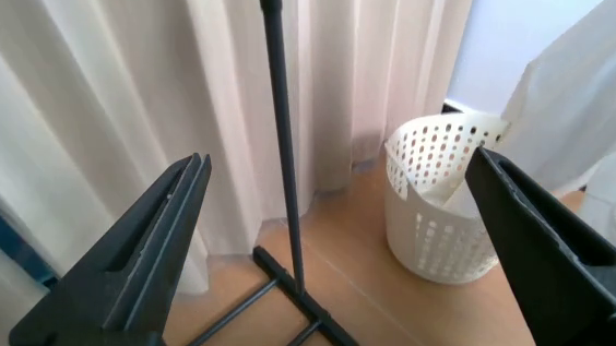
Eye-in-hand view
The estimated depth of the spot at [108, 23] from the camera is 0.560 m.
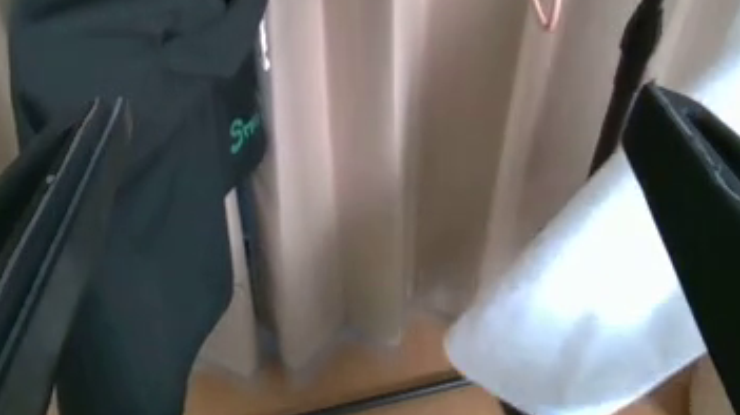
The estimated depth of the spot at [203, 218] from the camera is 0.643 m.
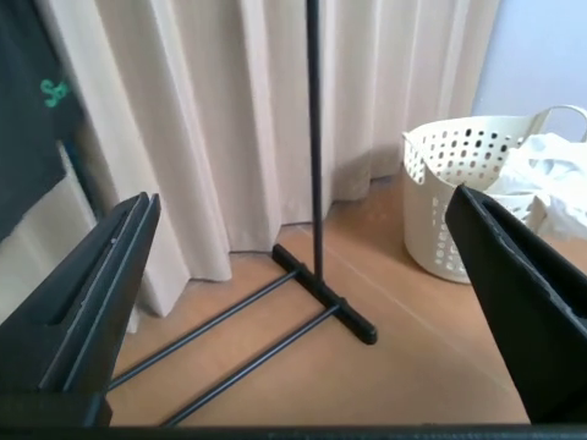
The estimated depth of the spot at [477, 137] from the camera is 1.197 m.
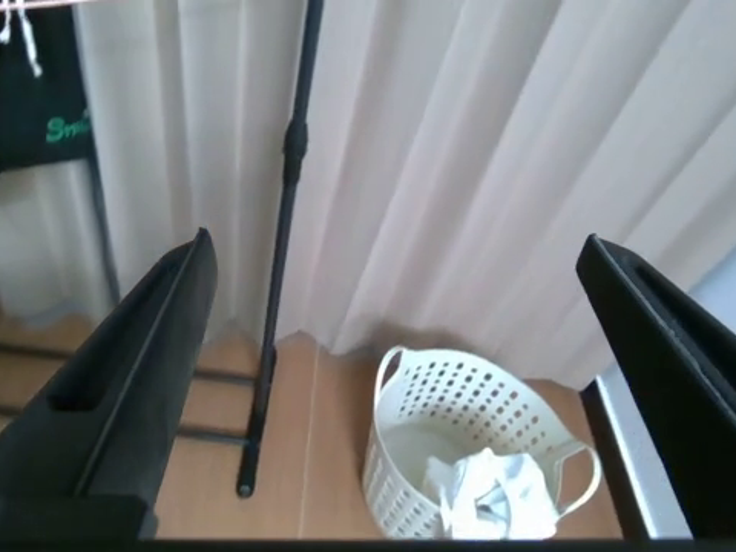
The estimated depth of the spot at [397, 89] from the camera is 0.880 m.
